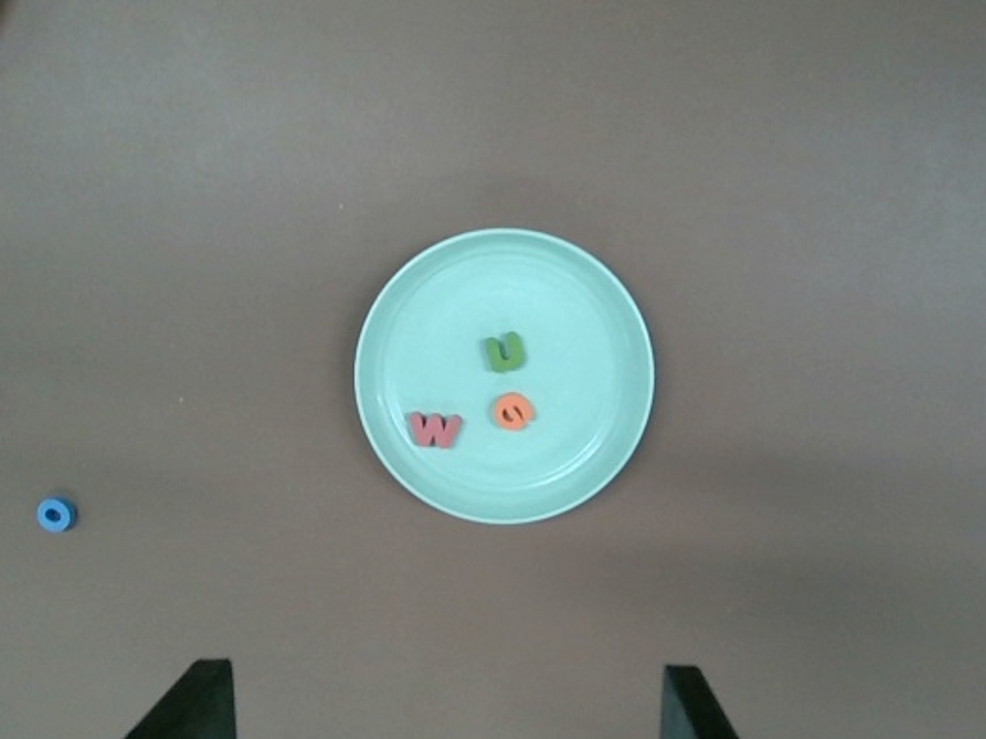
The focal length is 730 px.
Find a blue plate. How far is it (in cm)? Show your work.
Pixel: (491, 317)
Opposite edges: (355, 377), (653, 377)
Size in the image = 653 - 355 = 298 px
Physical size ≈ 19.9 cm
Depth = focal length * physical size / size in the image = 730 * 19.9 / 298 = 48.7 cm
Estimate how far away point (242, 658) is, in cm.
56.1
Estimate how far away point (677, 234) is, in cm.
48.8
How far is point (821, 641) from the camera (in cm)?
54.4
